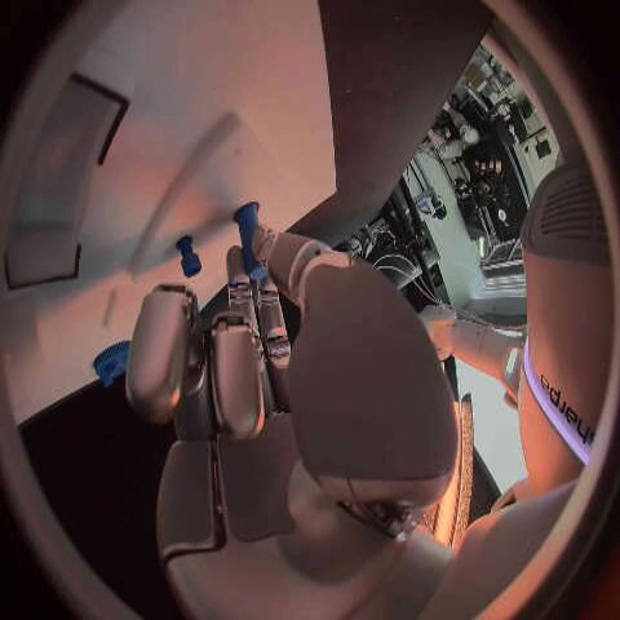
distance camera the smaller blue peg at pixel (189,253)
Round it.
The smaller blue peg at pixel (189,253) sits about 10 centimeters away.
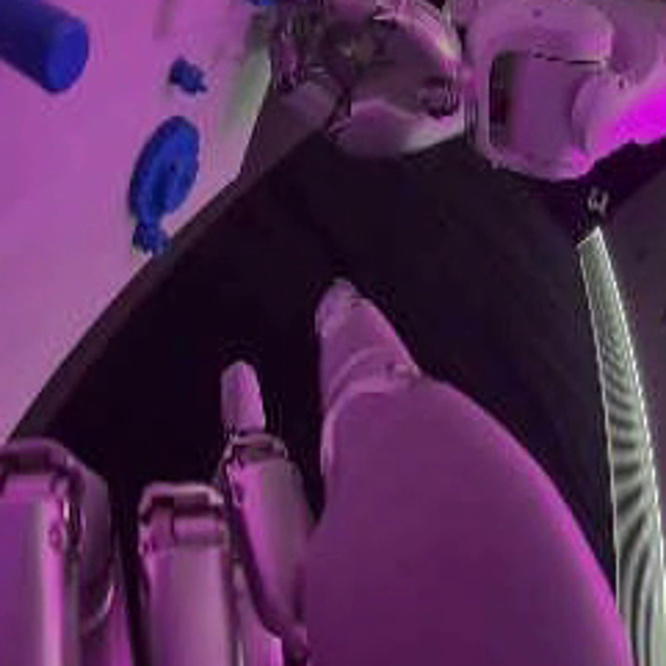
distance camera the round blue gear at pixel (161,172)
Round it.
The round blue gear at pixel (161,172) sits about 22 centimeters away.
